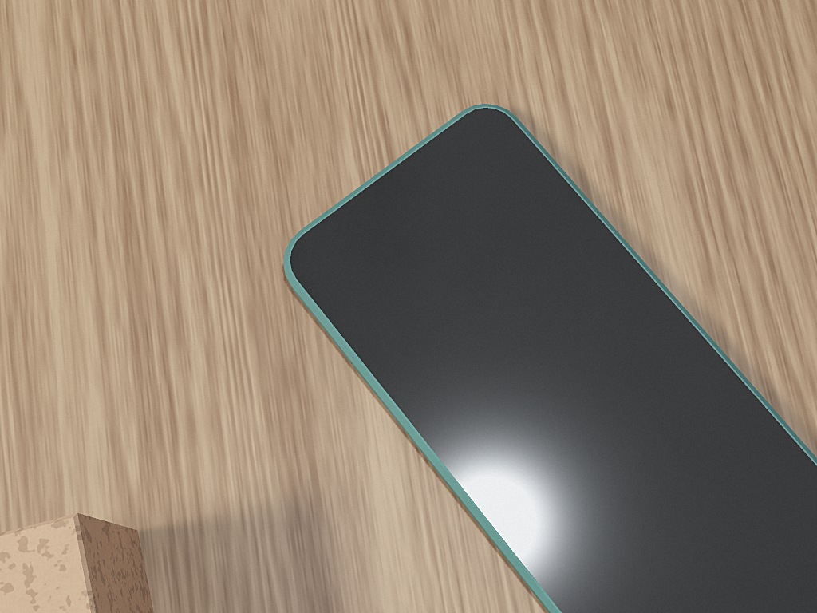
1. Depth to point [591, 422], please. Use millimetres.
294
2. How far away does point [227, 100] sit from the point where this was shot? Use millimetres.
326
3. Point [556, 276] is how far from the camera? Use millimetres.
304
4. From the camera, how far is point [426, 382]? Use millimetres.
297
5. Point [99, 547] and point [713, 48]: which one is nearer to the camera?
point [99, 547]
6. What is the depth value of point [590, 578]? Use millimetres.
284
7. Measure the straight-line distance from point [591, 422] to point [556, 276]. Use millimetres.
40
